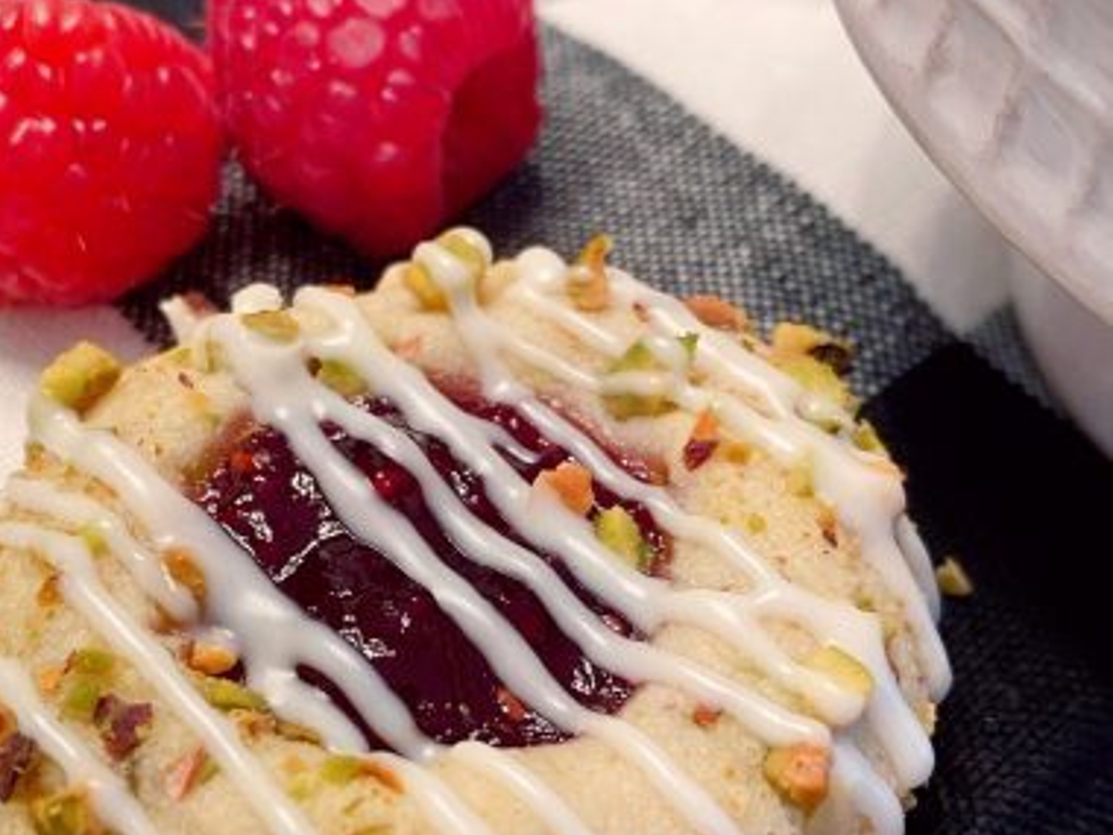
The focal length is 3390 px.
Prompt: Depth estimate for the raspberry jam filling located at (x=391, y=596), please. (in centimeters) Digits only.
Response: 15.1

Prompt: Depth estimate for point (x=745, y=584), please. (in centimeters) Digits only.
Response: 15.1

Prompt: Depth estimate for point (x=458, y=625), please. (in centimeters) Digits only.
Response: 14.9

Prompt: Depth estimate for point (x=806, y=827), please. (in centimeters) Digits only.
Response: 14.7

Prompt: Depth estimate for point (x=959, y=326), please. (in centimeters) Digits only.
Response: 18.4

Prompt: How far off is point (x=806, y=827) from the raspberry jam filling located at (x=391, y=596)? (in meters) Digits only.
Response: 0.021

